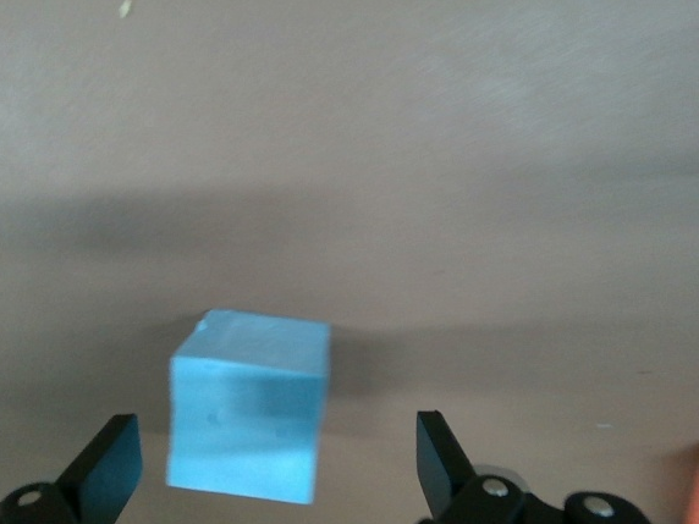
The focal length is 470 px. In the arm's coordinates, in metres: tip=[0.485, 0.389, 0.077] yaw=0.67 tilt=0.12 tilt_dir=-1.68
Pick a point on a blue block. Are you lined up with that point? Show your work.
Blue block: at (249, 374)
Where the gripper would land: (287, 398)
Gap right in the image ~ -0.014 m
Gap up in the image ~ 0.010 m
Image right, in the arm's axes = (cos(yaw), sin(yaw)) = (cos(0.67), sin(0.67)) = (0.784, 0.621)
Image up, in the arm's axes = (-sin(yaw), cos(yaw)) = (-0.621, 0.784)
Move = gap right * image right + gap up * image up = -0.014 * (0.784, 0.621) + 0.010 * (-0.621, 0.784) = (-0.017, -0.001) m
Target = tip + move = (0.485, 0.389) + (-0.017, -0.001) = (0.468, 0.388) m
Distance to move = sqrt((-0.017)**2 + (-0.001)**2) = 0.017 m
Lined up (within 0.02 m)? 0.017 < 0.02, so yes
